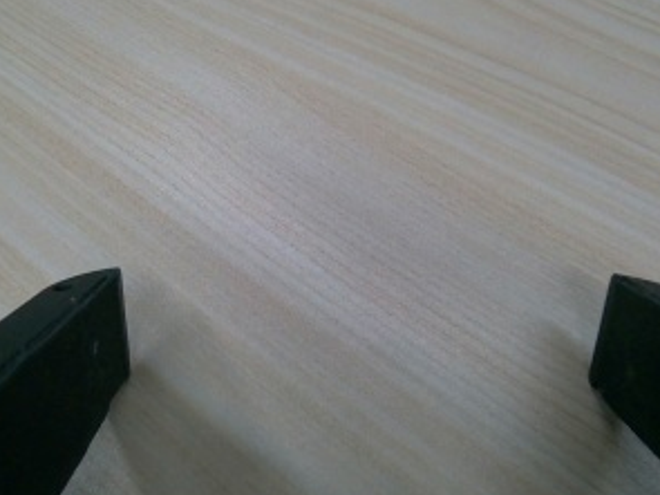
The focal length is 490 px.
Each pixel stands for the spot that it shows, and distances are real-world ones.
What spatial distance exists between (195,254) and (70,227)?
0.031 metres

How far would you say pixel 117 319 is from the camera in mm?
78

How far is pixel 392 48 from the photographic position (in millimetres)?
140

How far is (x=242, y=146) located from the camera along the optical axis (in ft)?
0.401

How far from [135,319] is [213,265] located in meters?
0.020

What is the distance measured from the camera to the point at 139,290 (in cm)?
10.4

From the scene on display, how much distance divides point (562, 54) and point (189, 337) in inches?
5.02

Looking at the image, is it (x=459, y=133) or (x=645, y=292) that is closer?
(x=645, y=292)

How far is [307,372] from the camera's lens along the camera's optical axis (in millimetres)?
97

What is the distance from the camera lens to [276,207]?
0.376 ft

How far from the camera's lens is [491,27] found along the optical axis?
0.477 ft

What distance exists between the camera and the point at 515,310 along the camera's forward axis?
0.345 ft

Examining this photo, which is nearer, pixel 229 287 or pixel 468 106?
pixel 229 287

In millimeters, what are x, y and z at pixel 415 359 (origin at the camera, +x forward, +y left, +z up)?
(100, -17, -23)

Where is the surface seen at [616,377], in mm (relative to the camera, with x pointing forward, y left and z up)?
(81, -47, -21)

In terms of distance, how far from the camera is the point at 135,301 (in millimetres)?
103

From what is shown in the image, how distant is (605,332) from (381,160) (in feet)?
0.205

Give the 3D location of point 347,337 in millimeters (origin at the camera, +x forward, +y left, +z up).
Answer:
(101, -4, -19)

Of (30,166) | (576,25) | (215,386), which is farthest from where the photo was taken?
(576,25)

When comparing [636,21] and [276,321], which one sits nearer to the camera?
[276,321]

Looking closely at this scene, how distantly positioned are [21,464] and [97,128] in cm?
9.2

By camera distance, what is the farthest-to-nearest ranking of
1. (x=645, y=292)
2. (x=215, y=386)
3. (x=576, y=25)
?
(x=576, y=25) > (x=215, y=386) > (x=645, y=292)
